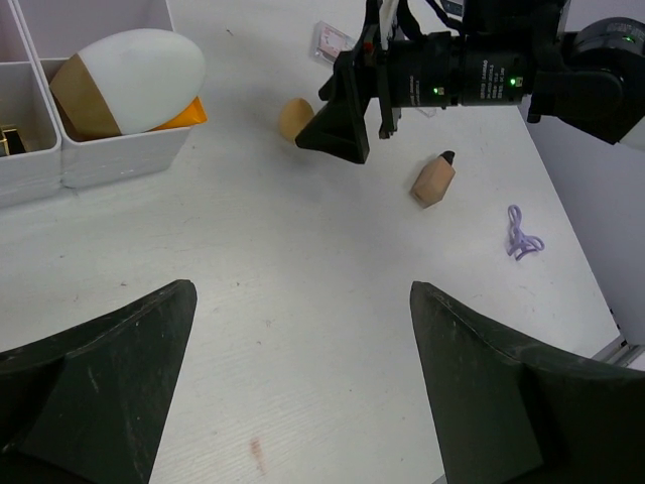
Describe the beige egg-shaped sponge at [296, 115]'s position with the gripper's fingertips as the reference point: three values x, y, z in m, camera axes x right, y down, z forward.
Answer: (-0.014, -0.155, 0.269)
